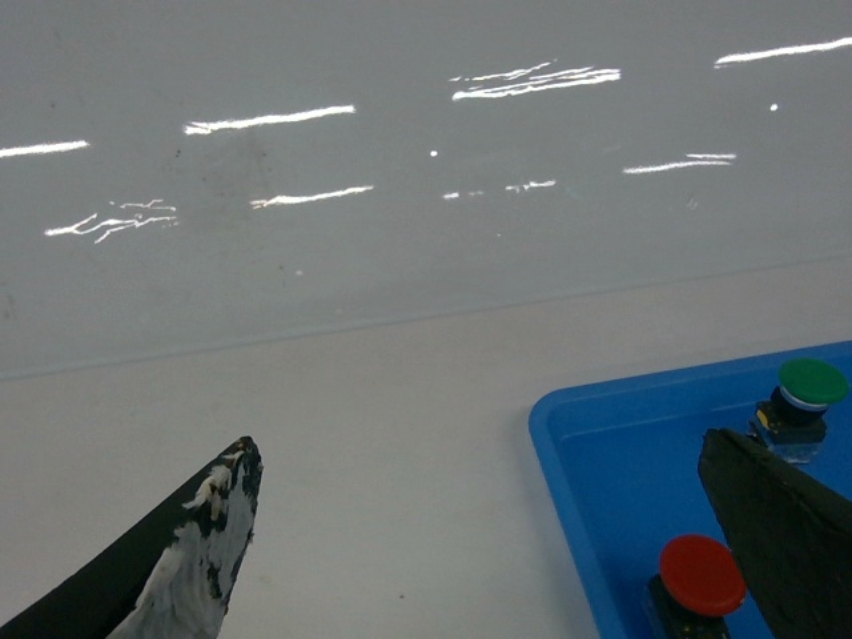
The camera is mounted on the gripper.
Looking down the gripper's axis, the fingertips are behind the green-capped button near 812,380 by 0.202 metres.
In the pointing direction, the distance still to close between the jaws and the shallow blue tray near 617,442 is 0.233 metres.
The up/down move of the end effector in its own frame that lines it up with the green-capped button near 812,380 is 0.126 metres down.
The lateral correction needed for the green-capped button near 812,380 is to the right.
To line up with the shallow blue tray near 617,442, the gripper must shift right.
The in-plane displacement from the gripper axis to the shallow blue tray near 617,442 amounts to 0.127 metres right and 0.205 metres down.
